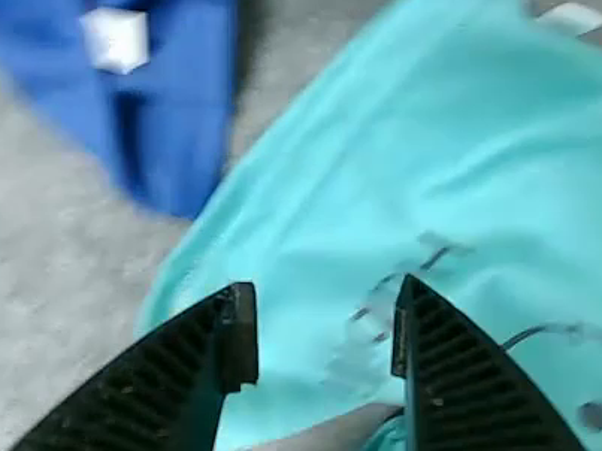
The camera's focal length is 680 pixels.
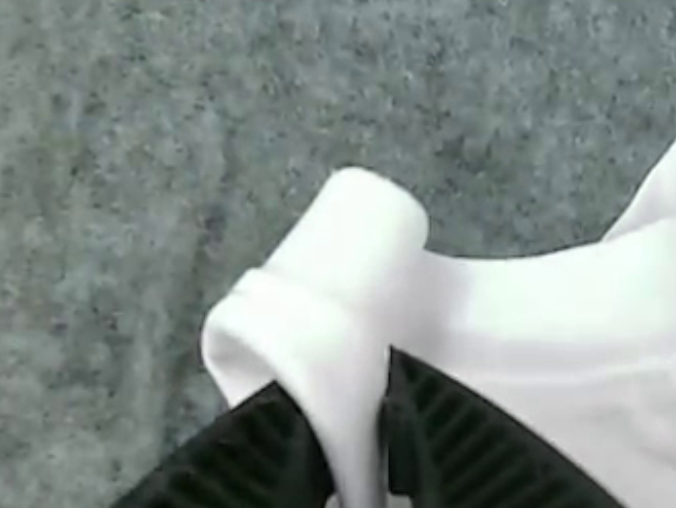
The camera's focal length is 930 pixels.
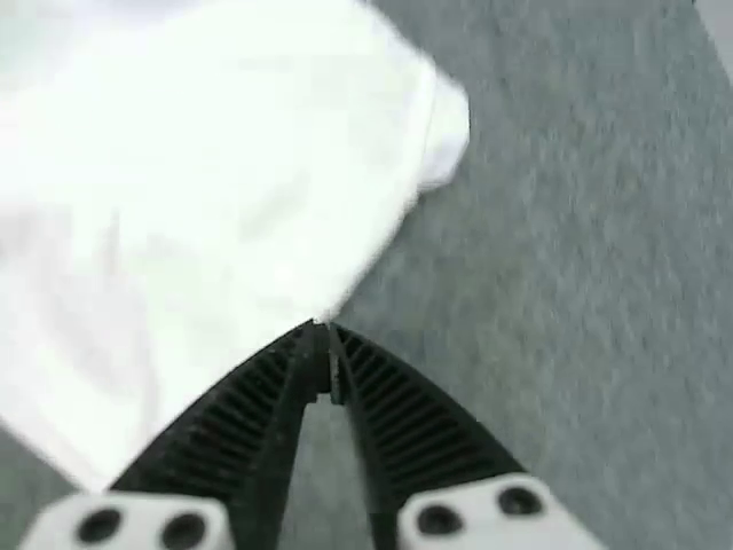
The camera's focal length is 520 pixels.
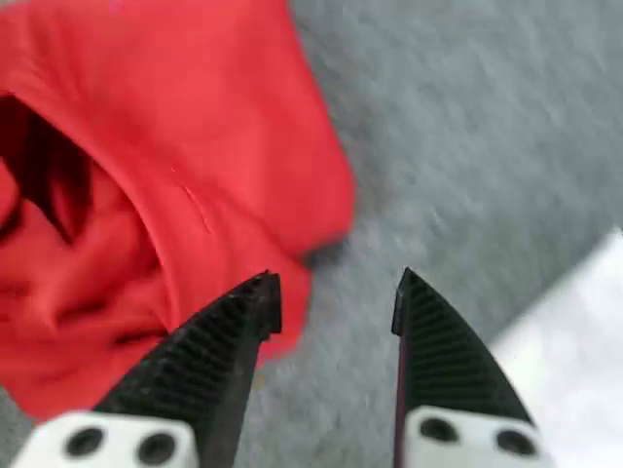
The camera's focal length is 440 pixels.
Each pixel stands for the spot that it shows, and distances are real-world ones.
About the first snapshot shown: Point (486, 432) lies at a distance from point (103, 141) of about 15.3 cm.
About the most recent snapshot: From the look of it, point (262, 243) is 22.2 cm from the camera.
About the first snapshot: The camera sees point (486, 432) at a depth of 9.1 cm.
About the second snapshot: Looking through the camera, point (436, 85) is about 16.2 cm away.
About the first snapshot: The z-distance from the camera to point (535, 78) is 21.1 cm.
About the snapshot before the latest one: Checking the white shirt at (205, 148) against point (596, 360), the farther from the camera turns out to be point (596, 360).
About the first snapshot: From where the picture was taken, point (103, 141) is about 20.7 cm away.
